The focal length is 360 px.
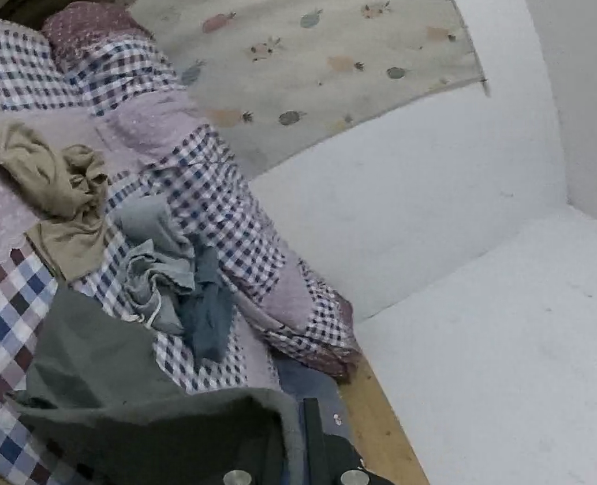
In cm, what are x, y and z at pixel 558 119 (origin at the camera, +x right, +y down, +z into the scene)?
(174.9, -95.9, 185.8)

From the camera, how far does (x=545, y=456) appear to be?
38.00 inches

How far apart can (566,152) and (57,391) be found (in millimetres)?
2855

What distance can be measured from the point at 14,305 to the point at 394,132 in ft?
5.673

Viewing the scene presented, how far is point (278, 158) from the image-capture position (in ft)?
5.411

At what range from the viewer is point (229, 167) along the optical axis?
1.351 meters

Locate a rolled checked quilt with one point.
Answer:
[230,217]

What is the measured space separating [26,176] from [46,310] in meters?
0.201

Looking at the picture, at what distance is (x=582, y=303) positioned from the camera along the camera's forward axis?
1.466m

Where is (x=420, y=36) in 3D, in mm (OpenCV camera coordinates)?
(606, -1093, 1529)

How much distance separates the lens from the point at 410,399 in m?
1.502

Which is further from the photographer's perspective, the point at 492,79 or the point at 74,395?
the point at 492,79

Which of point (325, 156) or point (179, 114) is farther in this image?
point (325, 156)

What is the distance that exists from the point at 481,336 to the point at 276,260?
1130 mm

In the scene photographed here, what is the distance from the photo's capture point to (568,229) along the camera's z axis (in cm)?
196.1

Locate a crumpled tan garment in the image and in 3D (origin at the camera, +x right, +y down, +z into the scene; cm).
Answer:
[59, 188], at (-35.7, -10.1, 45.0)

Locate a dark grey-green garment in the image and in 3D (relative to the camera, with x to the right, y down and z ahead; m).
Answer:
[108, 373], at (-0.260, 0.167, 0.410)

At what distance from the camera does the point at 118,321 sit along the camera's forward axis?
1.624 ft

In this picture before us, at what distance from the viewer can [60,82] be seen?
733mm

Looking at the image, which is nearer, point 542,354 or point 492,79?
point 542,354
